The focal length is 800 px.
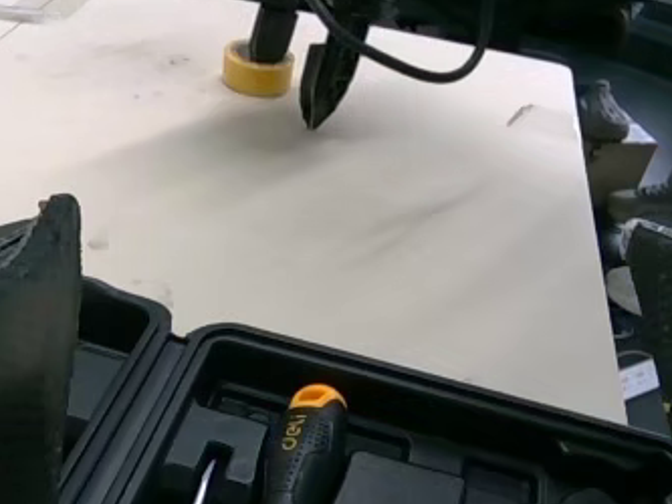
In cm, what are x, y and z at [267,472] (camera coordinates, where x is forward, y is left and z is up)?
(25.5, 2.3, -7.2)

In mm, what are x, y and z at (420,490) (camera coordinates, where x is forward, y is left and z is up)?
(261, -28, -80)

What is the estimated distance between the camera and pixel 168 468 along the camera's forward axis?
25.2 cm

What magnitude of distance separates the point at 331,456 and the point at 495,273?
19.4cm

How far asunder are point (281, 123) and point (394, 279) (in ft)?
0.541

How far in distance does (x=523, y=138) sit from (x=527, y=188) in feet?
0.241

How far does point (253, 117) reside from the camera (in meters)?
0.523

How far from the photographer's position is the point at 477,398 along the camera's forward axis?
0.290m

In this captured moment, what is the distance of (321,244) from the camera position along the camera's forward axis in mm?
423

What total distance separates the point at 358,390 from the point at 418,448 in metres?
0.031

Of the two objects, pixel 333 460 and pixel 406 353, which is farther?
pixel 406 353

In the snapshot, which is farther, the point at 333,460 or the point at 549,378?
the point at 549,378

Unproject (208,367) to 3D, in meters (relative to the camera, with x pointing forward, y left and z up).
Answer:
(0.291, 0.047, -0.043)

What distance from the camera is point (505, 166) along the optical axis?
0.527 metres

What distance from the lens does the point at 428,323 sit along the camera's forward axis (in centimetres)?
38.3

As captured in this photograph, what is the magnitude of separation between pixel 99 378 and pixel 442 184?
283mm

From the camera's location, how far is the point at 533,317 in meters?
0.400

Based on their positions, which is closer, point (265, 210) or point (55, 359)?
point (55, 359)

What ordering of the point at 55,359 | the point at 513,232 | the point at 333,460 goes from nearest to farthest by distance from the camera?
the point at 55,359
the point at 333,460
the point at 513,232

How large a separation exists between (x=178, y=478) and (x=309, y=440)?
0.045 meters

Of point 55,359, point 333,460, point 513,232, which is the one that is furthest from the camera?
point 513,232

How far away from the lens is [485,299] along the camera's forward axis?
40.7 cm

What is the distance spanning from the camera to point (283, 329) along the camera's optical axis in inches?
14.40
